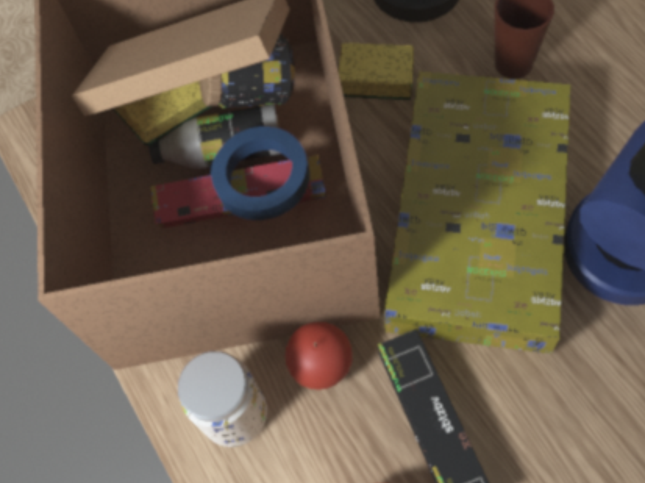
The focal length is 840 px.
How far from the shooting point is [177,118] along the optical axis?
0.986 meters

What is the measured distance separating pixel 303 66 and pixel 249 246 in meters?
0.262

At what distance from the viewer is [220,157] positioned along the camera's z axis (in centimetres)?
96.1

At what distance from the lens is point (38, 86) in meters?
0.846

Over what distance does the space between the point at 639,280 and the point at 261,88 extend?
463mm

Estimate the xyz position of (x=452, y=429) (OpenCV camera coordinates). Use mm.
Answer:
(130, 187, 851)

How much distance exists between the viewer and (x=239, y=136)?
97.0 cm

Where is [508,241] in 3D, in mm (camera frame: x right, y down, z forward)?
(201, 0, 909)

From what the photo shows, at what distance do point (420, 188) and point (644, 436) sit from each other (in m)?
0.348

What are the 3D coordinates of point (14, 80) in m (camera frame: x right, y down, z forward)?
(-0.498, -0.261, 1.366)

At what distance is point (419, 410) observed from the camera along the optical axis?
33.90 inches

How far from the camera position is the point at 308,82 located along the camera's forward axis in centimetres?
108.3

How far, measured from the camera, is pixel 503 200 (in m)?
0.929

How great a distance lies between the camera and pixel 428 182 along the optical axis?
0.947 meters

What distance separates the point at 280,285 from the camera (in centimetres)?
81.1
